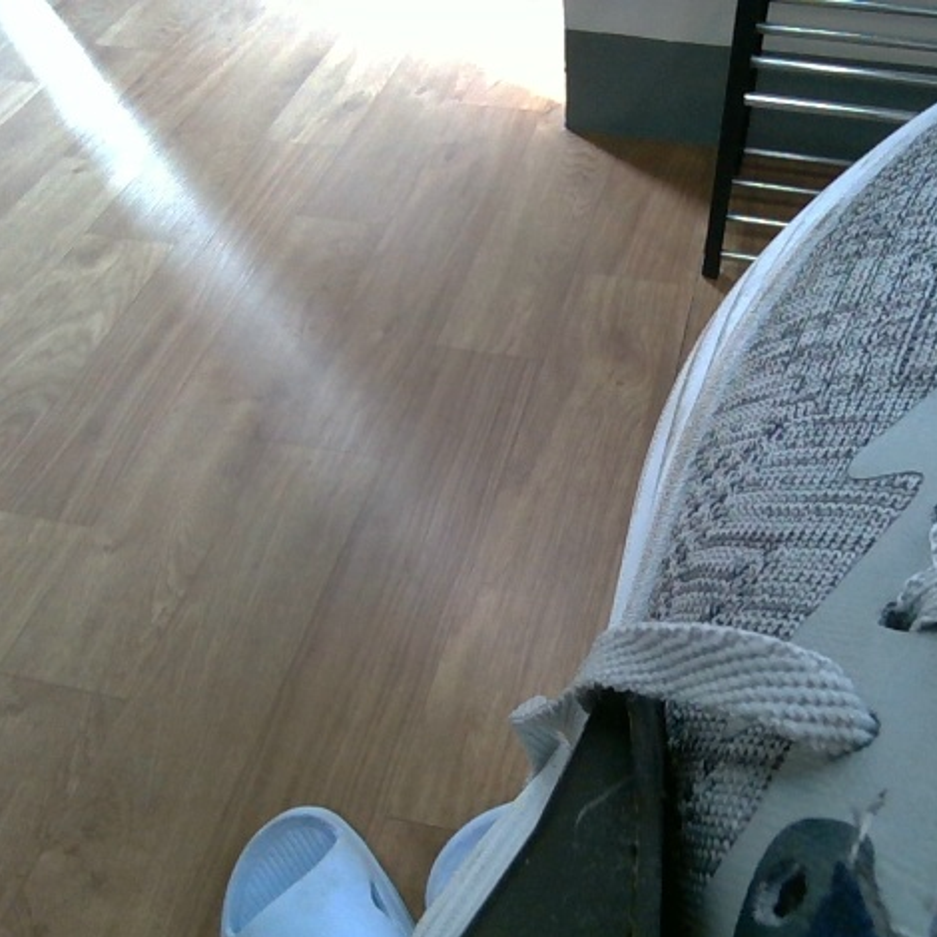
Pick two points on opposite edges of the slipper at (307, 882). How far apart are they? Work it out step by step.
True span ≈ 10.2 cm
Edge pixels: (230, 882), (391, 882)
Apparent span = 391 − 230 = 161 px
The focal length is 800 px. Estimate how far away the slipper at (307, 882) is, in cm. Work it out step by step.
Distance from the camera = focal length × true span ÷ apparent span = 800 × 10.2 ÷ 161 = 50.7 cm
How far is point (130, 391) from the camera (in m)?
0.734
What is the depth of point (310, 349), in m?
0.763
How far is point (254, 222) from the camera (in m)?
0.884
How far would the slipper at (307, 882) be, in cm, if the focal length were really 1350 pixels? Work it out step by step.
Distance from the camera = focal length × true span ÷ apparent span = 1350 × 10.2 ÷ 161 = 85.5 cm
